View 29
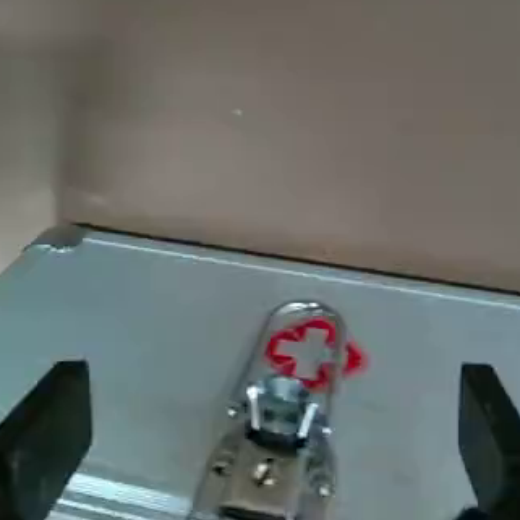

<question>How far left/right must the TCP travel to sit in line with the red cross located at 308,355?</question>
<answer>Right by 0.6 centimeters</answer>
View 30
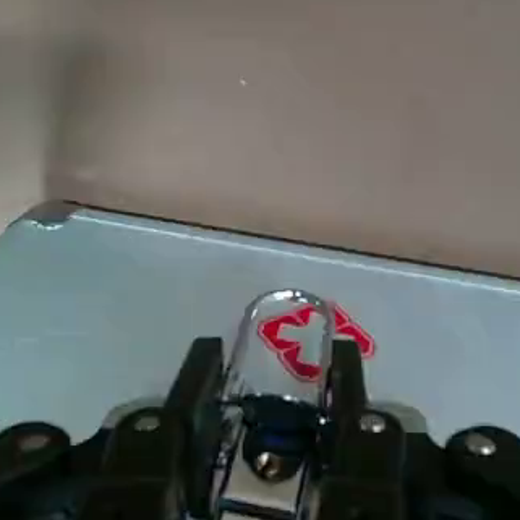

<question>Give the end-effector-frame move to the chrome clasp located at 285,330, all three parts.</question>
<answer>Right by 0.0 centimeters, up by 0.2 centimeters and forward by 2.3 centimeters</answer>
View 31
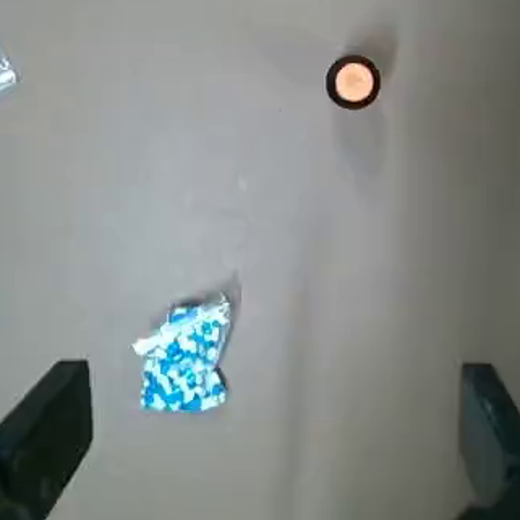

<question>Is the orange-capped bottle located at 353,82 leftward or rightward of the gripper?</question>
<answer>Right</answer>
